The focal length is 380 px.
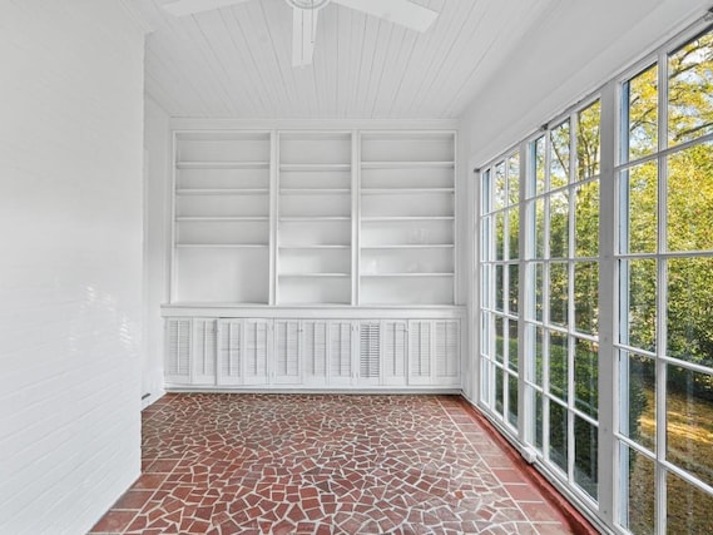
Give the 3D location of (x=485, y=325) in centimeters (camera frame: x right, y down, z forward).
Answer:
(117, 53, 355)

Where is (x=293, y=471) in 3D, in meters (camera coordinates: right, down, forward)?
(-0.40, 1.31, 2.44)

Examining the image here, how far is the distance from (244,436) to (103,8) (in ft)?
9.40

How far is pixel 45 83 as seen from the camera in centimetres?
157

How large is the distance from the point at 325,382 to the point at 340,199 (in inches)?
77.7

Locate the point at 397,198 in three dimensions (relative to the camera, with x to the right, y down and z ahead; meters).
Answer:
(0.45, -0.76, 4.25)

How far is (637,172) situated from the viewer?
5.73 ft

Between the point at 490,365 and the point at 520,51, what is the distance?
244cm

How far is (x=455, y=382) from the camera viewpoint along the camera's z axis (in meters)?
3.98

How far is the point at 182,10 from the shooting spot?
1838mm

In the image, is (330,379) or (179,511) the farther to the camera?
(330,379)

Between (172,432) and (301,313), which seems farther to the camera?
(301,313)

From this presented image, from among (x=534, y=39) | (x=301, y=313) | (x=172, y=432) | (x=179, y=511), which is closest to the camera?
(x=179, y=511)

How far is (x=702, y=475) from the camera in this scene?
1.43 meters

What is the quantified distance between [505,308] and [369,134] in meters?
2.32

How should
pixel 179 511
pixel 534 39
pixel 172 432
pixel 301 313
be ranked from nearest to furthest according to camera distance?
1. pixel 179 511
2. pixel 534 39
3. pixel 172 432
4. pixel 301 313

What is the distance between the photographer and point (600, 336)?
1.91 metres

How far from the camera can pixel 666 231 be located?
1588mm

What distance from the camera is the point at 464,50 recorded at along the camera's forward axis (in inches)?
108

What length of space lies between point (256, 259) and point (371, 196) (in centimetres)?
145

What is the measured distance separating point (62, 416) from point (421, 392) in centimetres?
312

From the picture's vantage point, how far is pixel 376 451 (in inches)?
107
